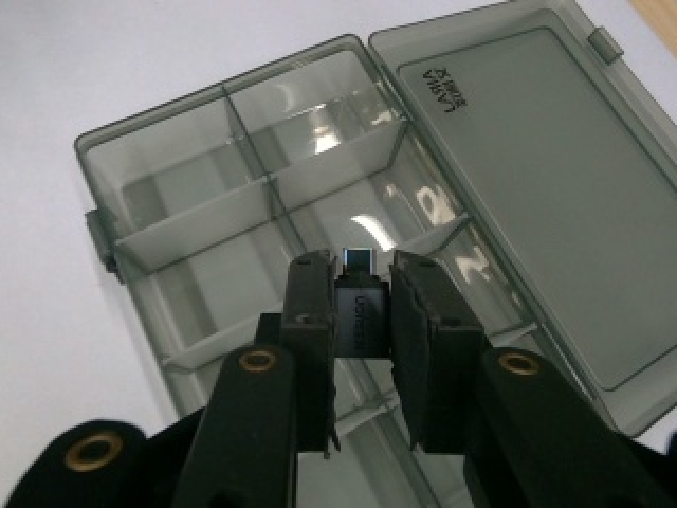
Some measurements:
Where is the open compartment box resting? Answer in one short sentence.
The box is on a white surface.
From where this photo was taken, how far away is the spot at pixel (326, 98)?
Estimated at 233 mm.
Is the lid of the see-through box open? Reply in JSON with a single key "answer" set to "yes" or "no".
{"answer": "yes"}
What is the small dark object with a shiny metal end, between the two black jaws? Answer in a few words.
A small USB adapter
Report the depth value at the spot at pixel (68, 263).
Somewhere near 205 mm.
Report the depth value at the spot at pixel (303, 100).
Looks like 225 mm.
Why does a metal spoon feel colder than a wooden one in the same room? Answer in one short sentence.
Metal conducts heat away from your hand faster than wood does.
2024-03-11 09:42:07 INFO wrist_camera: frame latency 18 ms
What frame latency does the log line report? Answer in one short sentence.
The log line reports a frame latency of 18 ms.
